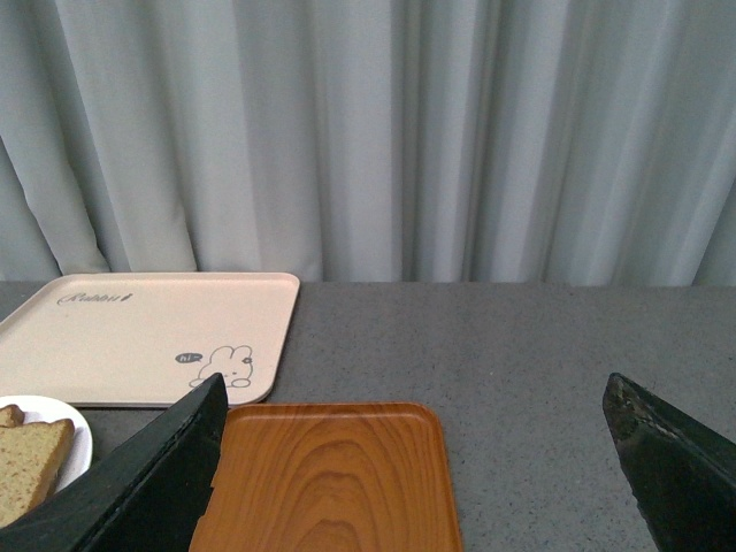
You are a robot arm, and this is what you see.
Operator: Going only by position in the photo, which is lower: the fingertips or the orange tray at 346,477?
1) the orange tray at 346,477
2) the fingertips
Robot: 1
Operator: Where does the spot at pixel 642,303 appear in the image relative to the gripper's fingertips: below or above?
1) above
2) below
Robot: 1
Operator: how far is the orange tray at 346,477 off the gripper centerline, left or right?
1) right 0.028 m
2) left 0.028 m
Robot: 2
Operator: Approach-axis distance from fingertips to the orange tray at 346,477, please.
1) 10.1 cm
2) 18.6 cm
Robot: 2
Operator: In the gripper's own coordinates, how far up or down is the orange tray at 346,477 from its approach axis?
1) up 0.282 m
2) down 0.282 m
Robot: 2
